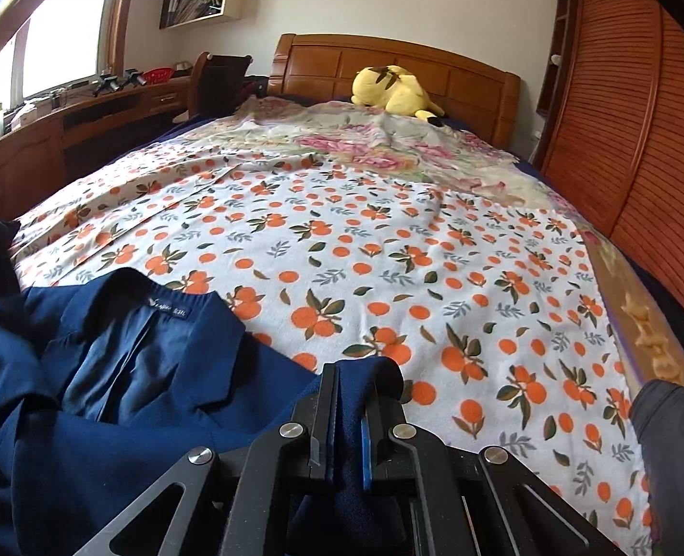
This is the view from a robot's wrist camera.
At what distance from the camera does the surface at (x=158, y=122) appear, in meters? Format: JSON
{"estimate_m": 1.229}
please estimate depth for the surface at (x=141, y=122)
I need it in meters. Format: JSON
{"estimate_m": 1.127}
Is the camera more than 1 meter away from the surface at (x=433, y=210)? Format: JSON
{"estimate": false}
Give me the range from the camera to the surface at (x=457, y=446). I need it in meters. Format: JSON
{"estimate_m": 0.173}
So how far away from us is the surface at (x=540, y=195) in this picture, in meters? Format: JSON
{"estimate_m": 0.588}
